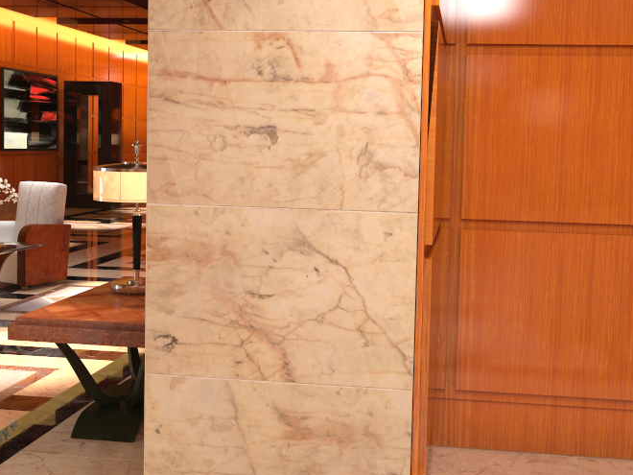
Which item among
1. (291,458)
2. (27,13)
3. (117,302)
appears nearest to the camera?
(291,458)

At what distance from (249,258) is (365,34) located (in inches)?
33.6

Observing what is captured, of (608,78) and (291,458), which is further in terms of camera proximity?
(608,78)

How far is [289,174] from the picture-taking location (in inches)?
113

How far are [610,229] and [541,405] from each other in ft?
2.87

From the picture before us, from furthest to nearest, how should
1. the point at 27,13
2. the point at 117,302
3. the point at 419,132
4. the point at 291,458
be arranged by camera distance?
1. the point at 27,13
2. the point at 117,302
3. the point at 291,458
4. the point at 419,132

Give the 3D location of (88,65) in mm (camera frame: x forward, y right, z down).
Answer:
(18182, -4851, -3666)

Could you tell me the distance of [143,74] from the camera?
2119cm

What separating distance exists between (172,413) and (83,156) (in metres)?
14.9

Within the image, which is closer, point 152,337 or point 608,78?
point 152,337

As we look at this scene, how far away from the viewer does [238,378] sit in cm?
298

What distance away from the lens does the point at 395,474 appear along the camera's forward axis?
2919mm

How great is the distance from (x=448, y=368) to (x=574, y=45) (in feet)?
5.23

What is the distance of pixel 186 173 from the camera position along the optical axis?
9.63 feet

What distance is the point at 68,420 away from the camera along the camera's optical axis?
4.38 m

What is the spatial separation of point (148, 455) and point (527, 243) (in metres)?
1.89

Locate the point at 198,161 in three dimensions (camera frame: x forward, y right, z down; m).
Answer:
(2.92, -0.41, -0.26)

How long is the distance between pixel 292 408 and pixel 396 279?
1.89ft

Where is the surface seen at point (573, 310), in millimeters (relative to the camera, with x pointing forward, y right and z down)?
(3848, 1169, 332)

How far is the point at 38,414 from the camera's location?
448 cm

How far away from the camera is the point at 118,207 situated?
17.2 metres

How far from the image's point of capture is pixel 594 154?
148 inches

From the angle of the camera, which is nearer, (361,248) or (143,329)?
(361,248)
